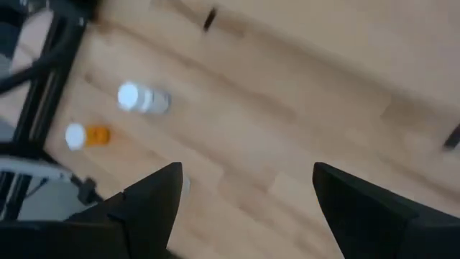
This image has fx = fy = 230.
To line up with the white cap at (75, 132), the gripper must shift left.
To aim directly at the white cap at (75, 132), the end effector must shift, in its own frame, down.
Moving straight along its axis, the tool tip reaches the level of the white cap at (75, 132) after 30.0 cm.
